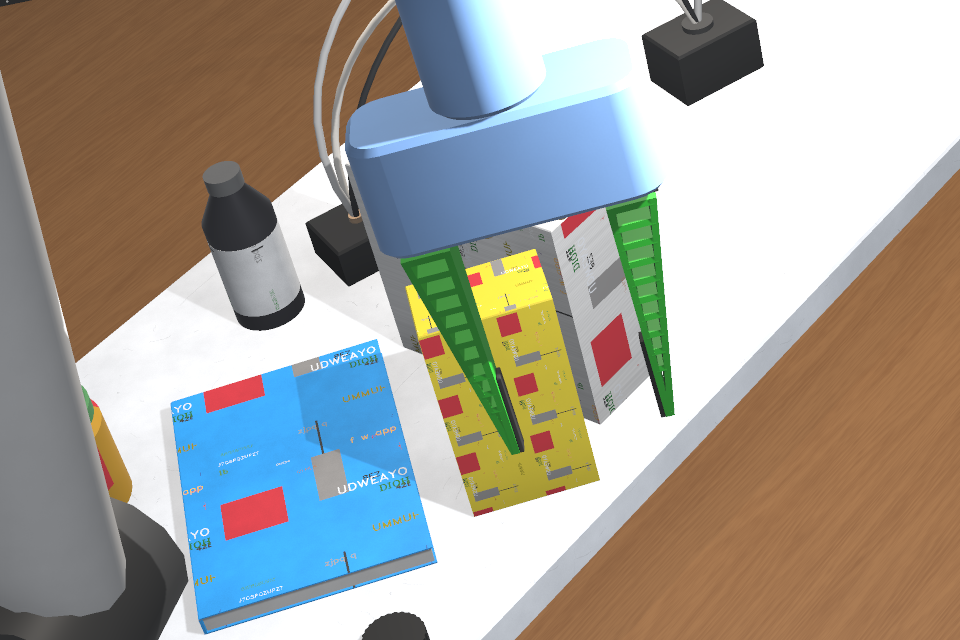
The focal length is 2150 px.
> depth of the bottle near (249, 250)
I need it in m. Format: JSON
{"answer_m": 1.69}
> Find the depth of pixel (362, 355). I need it in m. Format: JSON
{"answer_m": 1.65}
> Camera-to-box near (529, 384) range in m? Format: JSON
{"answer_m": 1.45}
> Depth check: which is nearer the camera, pixel (226, 598) or pixel (650, 68)? Format: JSON
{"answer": "pixel (226, 598)"}
> In this picture, how far from the camera is pixel (313, 563) in m? Format: JSON
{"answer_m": 1.49}
> Which is further into the scene, pixel (319, 254) or the book near (297, 487)? Format: JSON
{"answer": "pixel (319, 254)"}
> Is pixel (306, 499) nearer to the point the photo was taken from than pixel (73, 47)? Format: JSON
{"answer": true}
